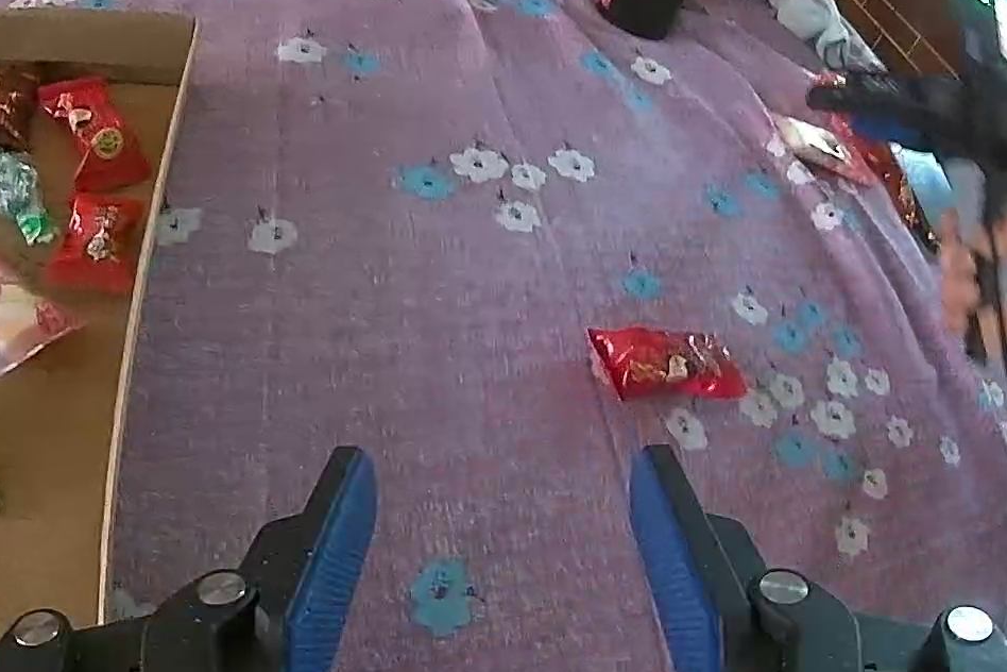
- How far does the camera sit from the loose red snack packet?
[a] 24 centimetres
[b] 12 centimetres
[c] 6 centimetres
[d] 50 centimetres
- a
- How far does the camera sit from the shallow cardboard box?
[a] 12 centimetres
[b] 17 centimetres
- b
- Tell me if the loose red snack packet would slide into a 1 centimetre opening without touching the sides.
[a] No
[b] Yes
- a
